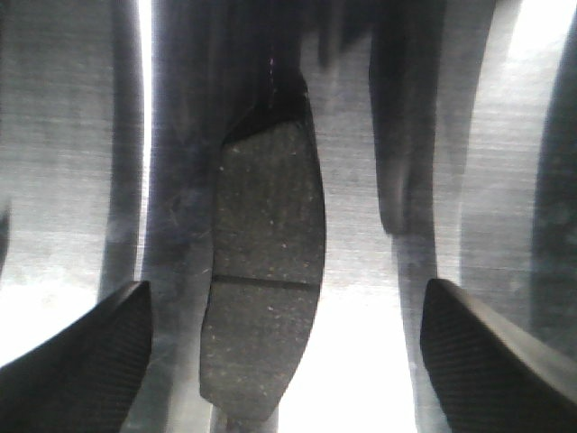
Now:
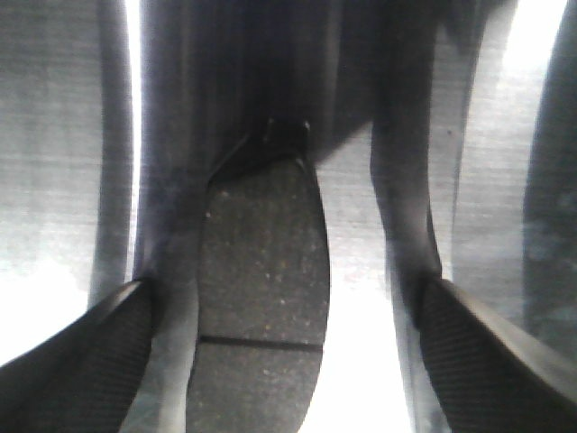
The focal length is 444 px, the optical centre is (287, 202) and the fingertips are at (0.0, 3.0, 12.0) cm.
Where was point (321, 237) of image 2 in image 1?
[317, 189]
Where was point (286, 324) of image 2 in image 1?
[287, 265]
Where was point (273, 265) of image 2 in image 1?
[276, 213]
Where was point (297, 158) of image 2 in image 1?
[296, 121]
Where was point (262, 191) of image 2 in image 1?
[267, 148]
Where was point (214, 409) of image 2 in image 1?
[225, 342]
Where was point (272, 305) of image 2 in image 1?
[275, 248]
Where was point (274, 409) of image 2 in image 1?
[277, 342]
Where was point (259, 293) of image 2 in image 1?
[264, 238]
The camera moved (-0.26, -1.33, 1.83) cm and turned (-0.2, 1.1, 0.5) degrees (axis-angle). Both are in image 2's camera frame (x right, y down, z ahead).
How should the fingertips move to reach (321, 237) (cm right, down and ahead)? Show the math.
Match in image 1: (317, 189)
Lens distortion: small
With the camera's turn undone = (317, 189) rotated by (0.2, -1.1, -0.5) degrees = (308, 187)
Parallax in y = 187 - 237 = -50 px
Pixels from centre = 187 - 202 = -15 px
Depth = (focal length × move down - pixels from centre × move ahead) / parallax = (444 × (-1.33) - (-15) × 1.83) / (-50) = (-590.52 - (-27.45)) / (-50) = -563.07 / (-50) = 11.3 cm
Right of the camera = (x - centre x) × depth / focal length = (321 - 287) × 11.3 / 444 = 0.9 cm
Down from the camera = (y - centre y) × depth / focal length = (237 - 202) × 11.3 / 444 = 0.9 cm
Offset = (right, down, depth) - fingertips = (0.9, 0.9, 11.3) - (0.0, 3.0, 12.0) = (0.9, -2.1, -0.7) cm
Between the fingers? no
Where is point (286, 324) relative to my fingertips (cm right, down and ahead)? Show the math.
Match in image 1: (287, 265)
Lens distortion: small
With the camera's turn undone = (287, 265) rotated by (0.2, -1.1, -0.5) degrees = (279, 263)
Parallax in y = 263 - 324 = -61 px
Pixels from centre = 263 - 202 = 61 px
Depth = (focal length × move down - pixels from centre × move ahead) / parallax = (444 × (-1.33) - 61 × 1.83) / (-61) = (-590.52 - 111.63) / (-61) = -702.15 / (-61) = 11.5 cm
Right of the camera = (x - centre x) × depth / focal length = (286 - 287) × 11.5 / 444 = 0.0 cm
Down from the camera = (y - centre y) × depth / focal length = (324 - 202) × 11.5 / 444 = 3.2 cm
Offset = (right, down, depth) - fingertips = (0.0, 3.2, 11.5) - (0.0, 3.0, 12.0) = (0.0, 0.2, -0.5) cm
Between the fingers? yes
